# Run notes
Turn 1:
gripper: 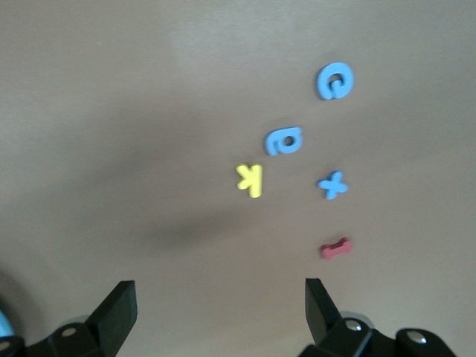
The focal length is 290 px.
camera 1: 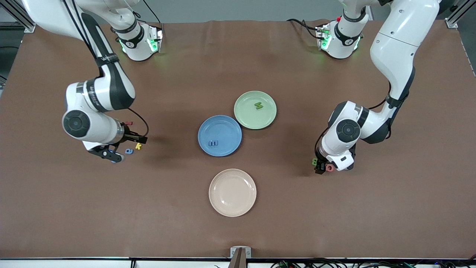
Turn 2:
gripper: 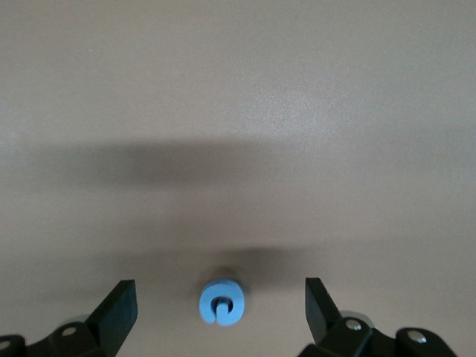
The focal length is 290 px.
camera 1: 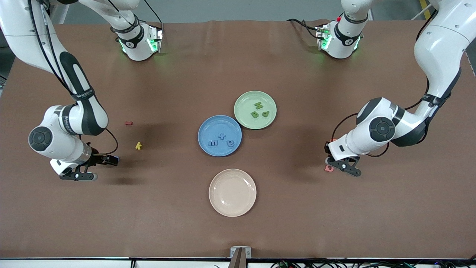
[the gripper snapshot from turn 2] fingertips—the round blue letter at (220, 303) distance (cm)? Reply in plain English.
approx 4.6 cm
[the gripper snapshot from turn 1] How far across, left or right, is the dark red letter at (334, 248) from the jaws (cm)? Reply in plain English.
11.9 cm right, approximately.
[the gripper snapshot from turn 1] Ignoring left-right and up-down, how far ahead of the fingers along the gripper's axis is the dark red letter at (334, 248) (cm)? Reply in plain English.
15.2 cm more.
